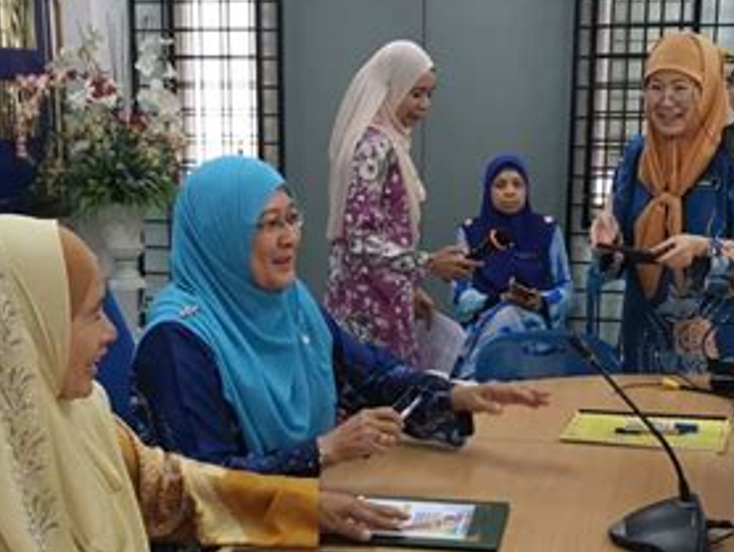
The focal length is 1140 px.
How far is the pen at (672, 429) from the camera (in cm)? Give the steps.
Edge pixels: (614, 428), (699, 428)
Actual size parallel to the image plane ≈ 17.1 cm
Size in the image = 699 - 614 = 85 px
Distance from the camera = focal length × actual size / size in the image = 1140 × 17.1 / 85 = 229.3 cm
